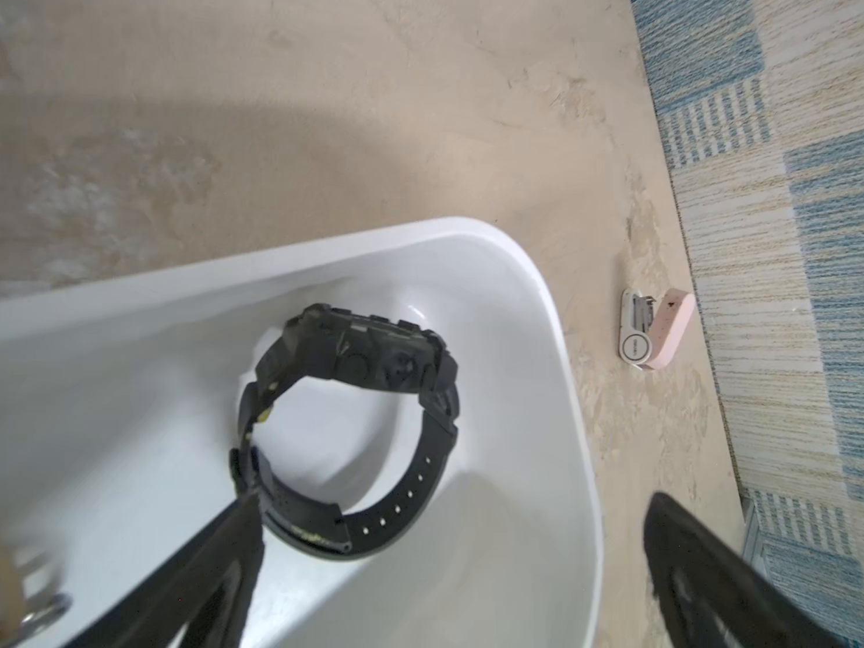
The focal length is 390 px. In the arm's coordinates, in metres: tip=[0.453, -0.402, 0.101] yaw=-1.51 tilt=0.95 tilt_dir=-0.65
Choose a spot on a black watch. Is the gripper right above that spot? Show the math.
Black watch: pixel (367, 352)
Where the gripper would land: (326, 461)
Offset right in the picture ≈ -0.009 m (as if seen from straight overhead; perspective puts the point's pixel right of the landing spot)
Offset up in the picture ≈ 0.037 m
Picture right, in the arm's axes = (cos(yaw), sin(yaw)) = (cos(-1.51), sin(-1.51)) = (0.061, -0.998)
Picture up, in the arm's axes = (-sin(yaw), cos(yaw)) = (0.998, 0.061)
Move = offset right × picture right + offset up × picture up = -0.009 × (0.061, -0.998) + 0.037 × (0.998, 0.061) = (0.036, 0.011) m
Target = tip + move = (0.453, -0.402) + (0.036, 0.011) = (0.489, -0.391) m
Distance to move = √(0.036² + 0.011²) = 0.038 m
Lined up (within 0.02 m)? 0.038 ≥ 0.02, so no
